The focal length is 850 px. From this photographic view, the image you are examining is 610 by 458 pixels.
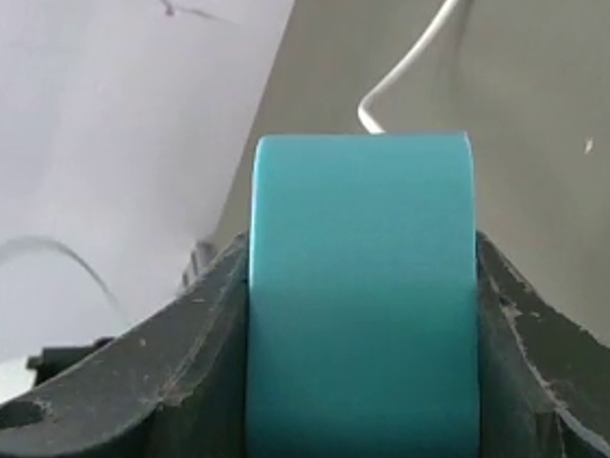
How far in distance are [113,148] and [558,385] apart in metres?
0.927

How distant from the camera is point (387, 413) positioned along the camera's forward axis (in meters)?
0.115

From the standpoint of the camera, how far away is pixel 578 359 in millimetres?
94

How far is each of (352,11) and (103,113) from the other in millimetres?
374

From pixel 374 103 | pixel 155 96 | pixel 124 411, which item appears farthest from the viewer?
pixel 155 96

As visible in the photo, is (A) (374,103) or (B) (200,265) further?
(B) (200,265)

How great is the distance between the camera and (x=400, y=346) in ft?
0.382

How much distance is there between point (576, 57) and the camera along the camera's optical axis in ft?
1.220

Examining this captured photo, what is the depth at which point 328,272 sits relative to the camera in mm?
120

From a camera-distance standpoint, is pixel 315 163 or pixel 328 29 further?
pixel 328 29

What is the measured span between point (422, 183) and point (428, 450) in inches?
1.44

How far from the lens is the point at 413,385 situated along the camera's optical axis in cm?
11.5

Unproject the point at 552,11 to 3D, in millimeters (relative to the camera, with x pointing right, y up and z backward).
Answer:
(121, 106, -399)

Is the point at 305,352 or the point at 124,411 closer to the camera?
the point at 124,411

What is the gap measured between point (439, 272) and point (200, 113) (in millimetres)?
881

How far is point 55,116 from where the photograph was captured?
3.116ft

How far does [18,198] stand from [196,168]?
19.7cm

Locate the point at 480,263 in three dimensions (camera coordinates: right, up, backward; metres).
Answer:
(0.027, -0.005, -0.129)

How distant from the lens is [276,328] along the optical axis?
0.119 metres

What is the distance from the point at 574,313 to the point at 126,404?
0.929 ft

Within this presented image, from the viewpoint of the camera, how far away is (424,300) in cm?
11.8

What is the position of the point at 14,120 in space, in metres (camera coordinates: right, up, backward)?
(-0.313, 0.119, -0.944)

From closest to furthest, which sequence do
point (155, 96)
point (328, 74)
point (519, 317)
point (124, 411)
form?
point (124, 411)
point (519, 317)
point (328, 74)
point (155, 96)
